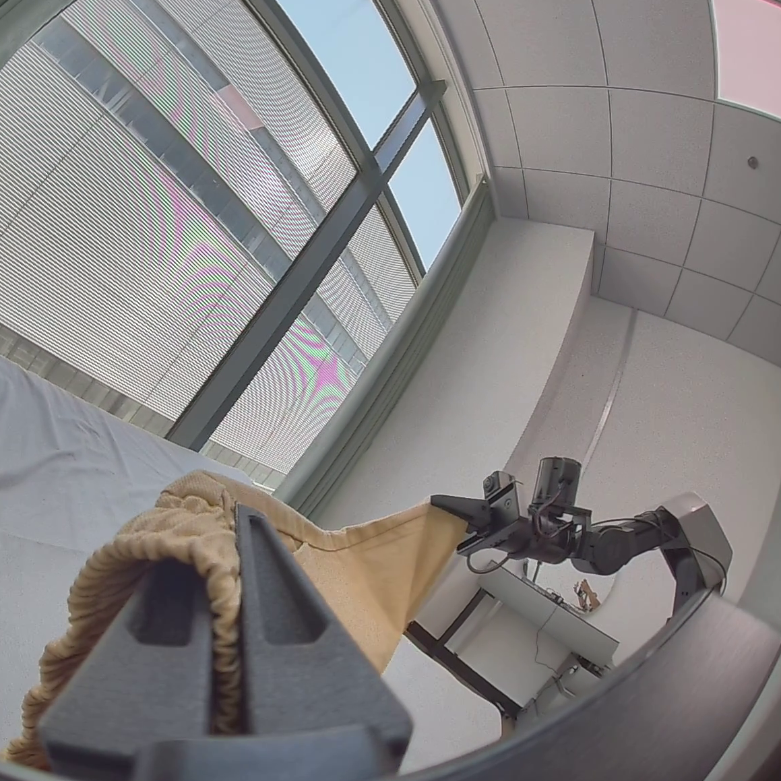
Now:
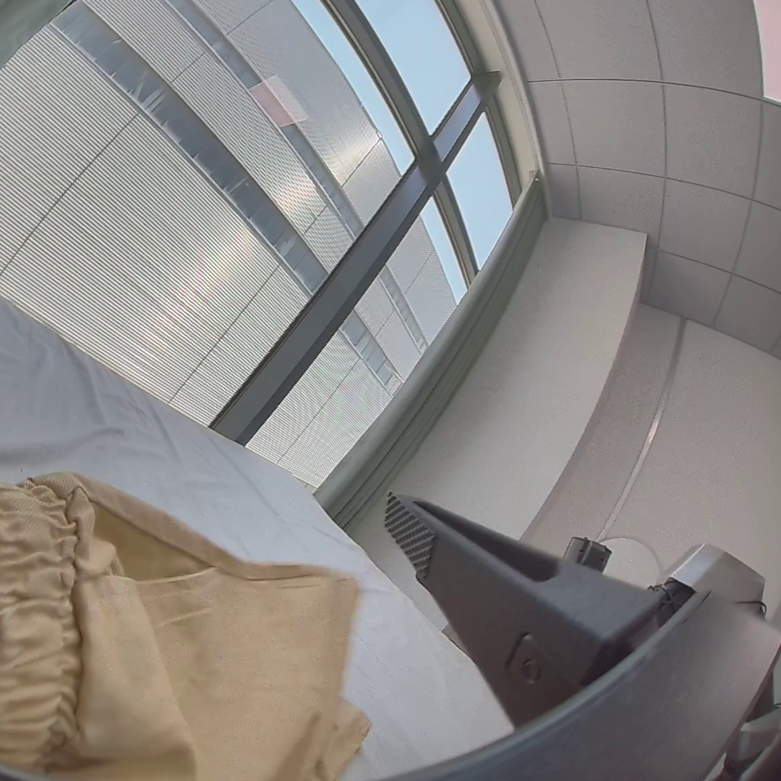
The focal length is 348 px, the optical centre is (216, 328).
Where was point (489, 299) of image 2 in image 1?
[438, 295]
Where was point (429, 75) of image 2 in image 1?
[369, 92]
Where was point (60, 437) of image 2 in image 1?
[20, 465]
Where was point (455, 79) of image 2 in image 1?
[400, 91]
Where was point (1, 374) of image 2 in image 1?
out of view
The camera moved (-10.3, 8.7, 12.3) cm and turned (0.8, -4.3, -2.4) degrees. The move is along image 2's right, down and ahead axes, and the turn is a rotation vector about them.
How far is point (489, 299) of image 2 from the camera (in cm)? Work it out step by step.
Match in image 1: (438, 295)
Lens distortion: too large to triangulate
Depth by eye ~ 173.8 cm
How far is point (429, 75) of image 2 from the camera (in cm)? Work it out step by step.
Match in image 1: (369, 92)
Lens distortion: too large to triangulate
Depth by eye ~ 140.3 cm
